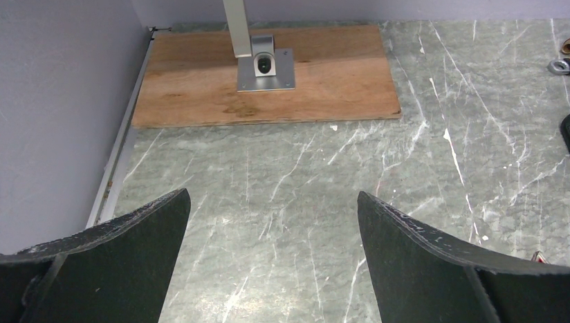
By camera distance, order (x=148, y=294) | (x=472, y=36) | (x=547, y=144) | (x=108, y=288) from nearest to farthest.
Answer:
(x=108, y=288) < (x=148, y=294) < (x=547, y=144) < (x=472, y=36)

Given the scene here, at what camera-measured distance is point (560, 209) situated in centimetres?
40.7

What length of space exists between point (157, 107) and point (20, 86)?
0.181 meters

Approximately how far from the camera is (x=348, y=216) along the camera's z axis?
1.350ft

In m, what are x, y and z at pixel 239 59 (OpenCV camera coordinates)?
(-0.082, -0.185, 0.543)

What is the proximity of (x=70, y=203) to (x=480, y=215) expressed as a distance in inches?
22.54

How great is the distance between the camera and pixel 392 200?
42.1 centimetres

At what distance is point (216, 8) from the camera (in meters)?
0.607

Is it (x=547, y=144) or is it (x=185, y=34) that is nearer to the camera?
(x=547, y=144)

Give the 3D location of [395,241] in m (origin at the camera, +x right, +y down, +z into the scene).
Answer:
(0.037, 0.027, 0.099)

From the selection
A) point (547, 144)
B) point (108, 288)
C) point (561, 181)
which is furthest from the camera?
point (547, 144)

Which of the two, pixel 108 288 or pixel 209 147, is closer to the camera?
pixel 108 288

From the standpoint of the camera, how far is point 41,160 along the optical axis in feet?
1.232

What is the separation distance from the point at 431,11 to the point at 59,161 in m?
0.702

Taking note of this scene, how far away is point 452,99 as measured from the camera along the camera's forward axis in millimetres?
505

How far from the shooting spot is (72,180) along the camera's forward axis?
0.425 m

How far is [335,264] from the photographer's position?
38.1 centimetres

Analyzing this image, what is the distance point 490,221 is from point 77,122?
0.602m

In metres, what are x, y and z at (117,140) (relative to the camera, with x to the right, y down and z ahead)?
(-0.286, -0.035, 0.506)

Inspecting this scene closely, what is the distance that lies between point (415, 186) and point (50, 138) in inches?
19.83

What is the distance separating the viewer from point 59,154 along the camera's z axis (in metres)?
0.402

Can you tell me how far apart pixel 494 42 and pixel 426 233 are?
2.133 feet

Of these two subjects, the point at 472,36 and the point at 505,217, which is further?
the point at 472,36
